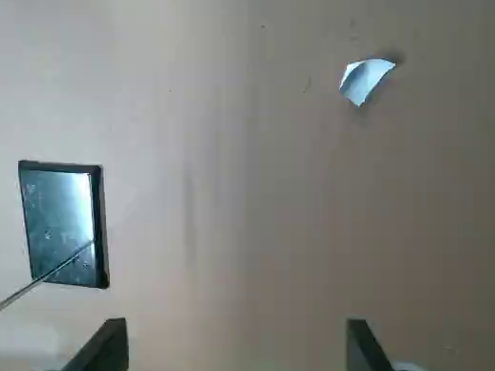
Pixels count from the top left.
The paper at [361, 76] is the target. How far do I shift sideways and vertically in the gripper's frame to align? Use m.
0.142 metres to the right, 0.170 metres up
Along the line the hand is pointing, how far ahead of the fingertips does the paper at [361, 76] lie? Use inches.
14.1 inches
